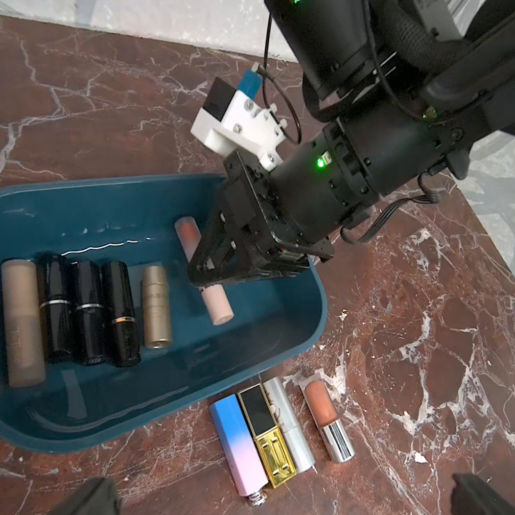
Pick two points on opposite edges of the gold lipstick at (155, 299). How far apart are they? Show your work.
Real span ≈ 6.7 cm
Opposite edges: (154, 264), (158, 347)
Apparent span = sqrt((158 - 154)^2 + (347 - 264)^2) = 83 px
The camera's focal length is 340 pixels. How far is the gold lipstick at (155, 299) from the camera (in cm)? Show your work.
Depth = focal length * real span / apparent span = 340 * 6.7 / 83 = 27.4 cm
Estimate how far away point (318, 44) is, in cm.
18.2
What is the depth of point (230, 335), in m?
0.319
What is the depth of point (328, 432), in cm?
31.0
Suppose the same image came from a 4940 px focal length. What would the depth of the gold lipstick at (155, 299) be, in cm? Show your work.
Depth = focal length * real span / apparent span = 4940 * 6.7 / 83 = 398.8 cm
